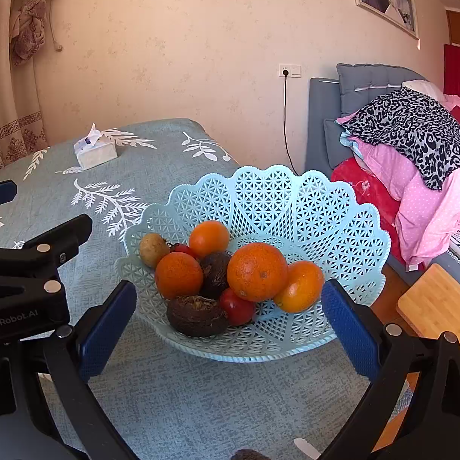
Q: How wide does the hand have to open to take the round orange at (257, 270)?
1) 2.3 cm
2) 3.8 cm
A: 2
Q: What's the range from the camera to the round orange at (257, 270)?
1) 8.6 cm
2) 13.5 cm
A: 2
Q: Estimate the distance from the camera to the pale blue lacy basket.
1) 6.4 cm
2) 12.2 cm
3) 23.2 cm
4) 3.4 cm
A: 3
